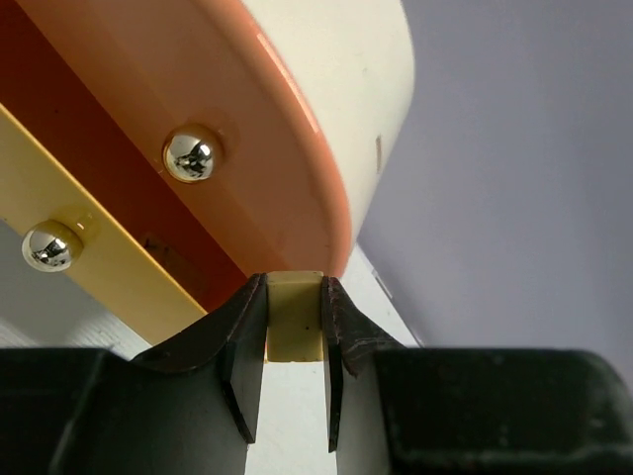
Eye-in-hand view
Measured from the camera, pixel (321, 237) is 17.1 cm away.
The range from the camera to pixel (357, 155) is 17.3 cm.
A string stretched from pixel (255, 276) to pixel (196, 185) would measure 5.5 cm.
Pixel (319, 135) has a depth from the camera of 14.3 cm.
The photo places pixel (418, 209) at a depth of 58.1 cm.
